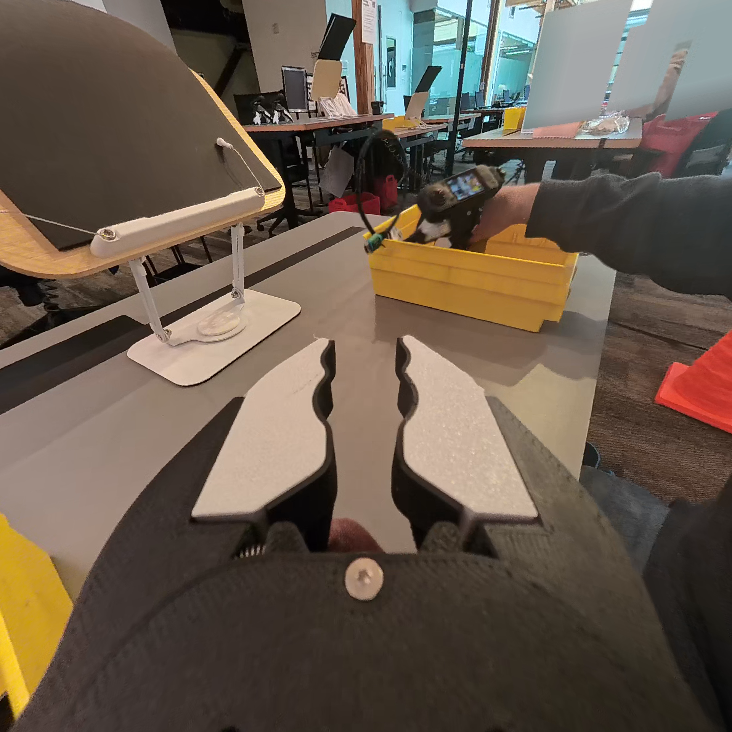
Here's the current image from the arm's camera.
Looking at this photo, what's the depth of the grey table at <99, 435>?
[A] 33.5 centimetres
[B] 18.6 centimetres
[A]
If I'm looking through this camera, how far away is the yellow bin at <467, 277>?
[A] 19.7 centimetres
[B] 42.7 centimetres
[B]
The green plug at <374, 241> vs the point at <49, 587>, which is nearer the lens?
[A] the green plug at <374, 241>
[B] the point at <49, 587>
[B]
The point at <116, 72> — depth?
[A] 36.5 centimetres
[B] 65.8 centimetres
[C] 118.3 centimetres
[A]
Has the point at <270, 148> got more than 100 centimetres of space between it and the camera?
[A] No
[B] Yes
[B]
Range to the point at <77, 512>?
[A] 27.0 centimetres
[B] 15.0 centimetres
[A]
